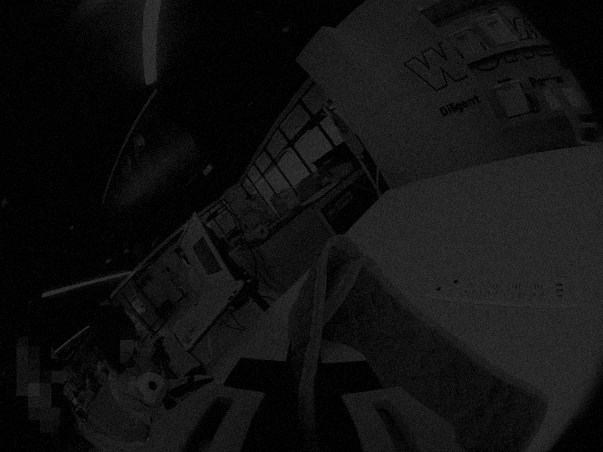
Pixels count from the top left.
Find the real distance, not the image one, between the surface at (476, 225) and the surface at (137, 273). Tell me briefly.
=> Roughly 6.71 m.
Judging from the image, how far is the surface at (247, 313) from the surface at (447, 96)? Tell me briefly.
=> About 3.69 m.
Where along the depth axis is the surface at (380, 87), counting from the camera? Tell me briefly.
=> 1.78 m, roughly.
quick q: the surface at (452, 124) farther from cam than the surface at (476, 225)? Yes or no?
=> Yes
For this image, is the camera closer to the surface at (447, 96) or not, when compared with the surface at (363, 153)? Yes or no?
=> Yes
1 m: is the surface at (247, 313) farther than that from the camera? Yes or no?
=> Yes
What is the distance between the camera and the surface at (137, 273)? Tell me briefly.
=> 4.42 m, roughly.
